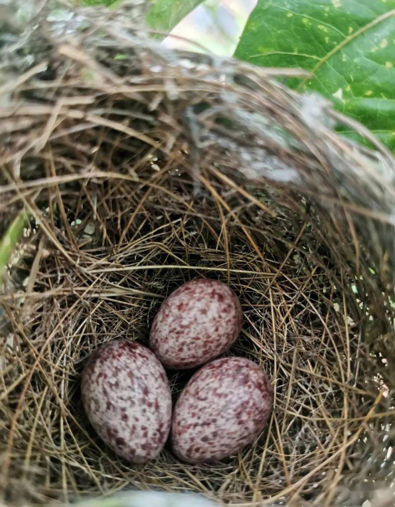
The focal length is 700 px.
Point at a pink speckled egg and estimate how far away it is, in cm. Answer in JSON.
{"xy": [128, 399], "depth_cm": 11.2}
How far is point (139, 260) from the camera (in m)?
0.129
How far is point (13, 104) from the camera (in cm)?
9.6
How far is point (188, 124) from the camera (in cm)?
10.6
